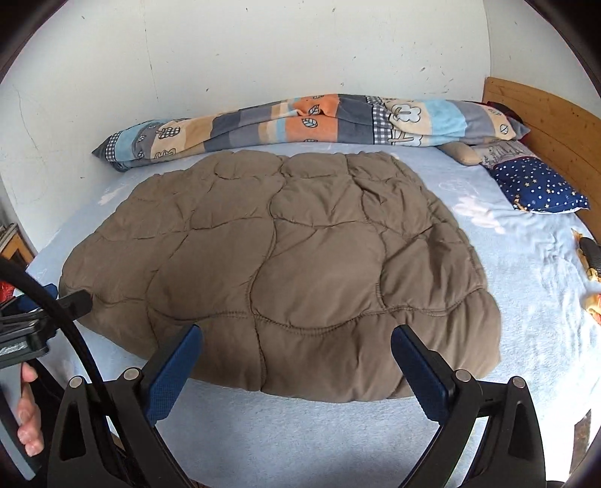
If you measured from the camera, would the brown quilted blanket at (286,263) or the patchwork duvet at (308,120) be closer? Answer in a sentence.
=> Between the brown quilted blanket at (286,263) and the patchwork duvet at (308,120), the lens is nearest to the brown quilted blanket.
